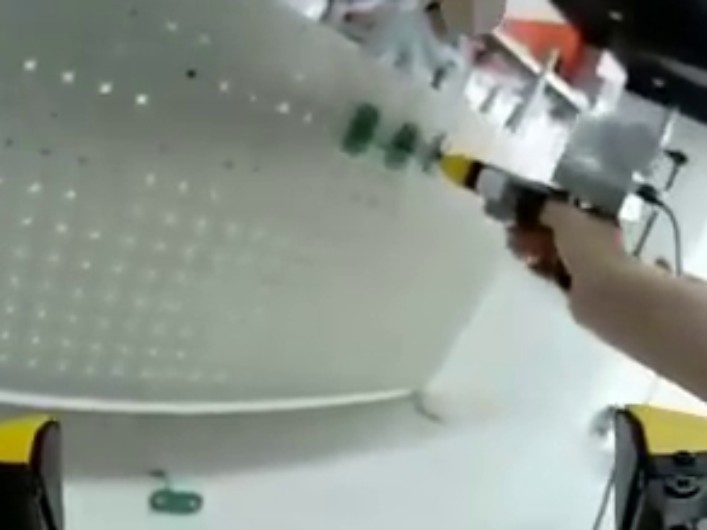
Which of the surface at x=381, y=431 and the surface at x=112, y=448 is at the front, depth-wise?
The surface at x=112, y=448.
how far the surface at x=156, y=289 from the surface at x=146, y=286
[centimetres]
0.9 cm.
How far does the surface at x=156, y=289 lie from the point of view of this shot (centimetres)?
38.4 cm.
Depth estimate for the surface at x=323, y=219, please. [centimetres]
44.1 cm.
The surface at x=558, y=381 is how far from the surface at x=323, y=219 (centimetres)?
77.1 cm.
Need the camera-distance difference: the surface at x=558, y=381 minus the surface at x=146, y=286. [centimetres]
61.8 cm.
